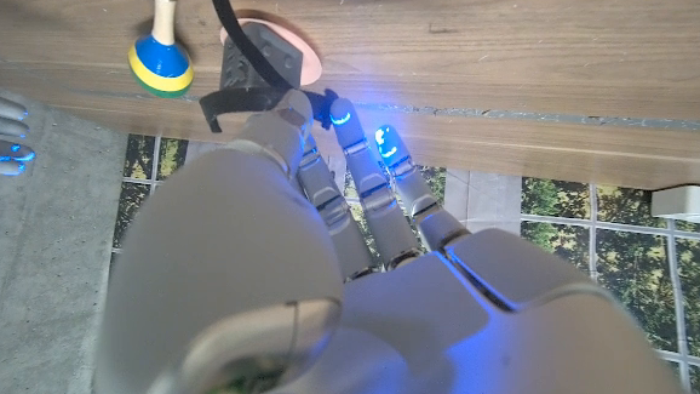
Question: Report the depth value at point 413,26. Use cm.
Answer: 22.0 cm.

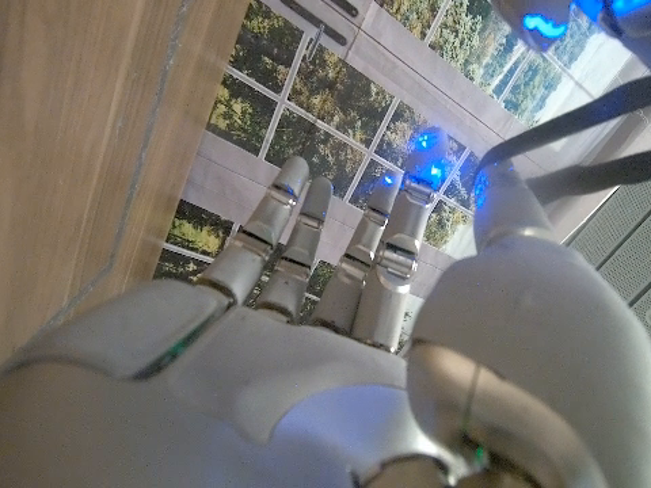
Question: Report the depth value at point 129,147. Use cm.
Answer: 35.2 cm.

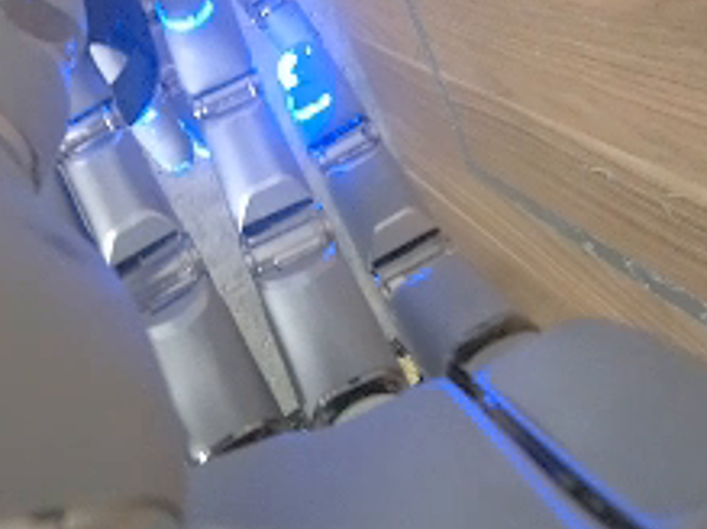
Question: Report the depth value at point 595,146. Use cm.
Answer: 43.2 cm.

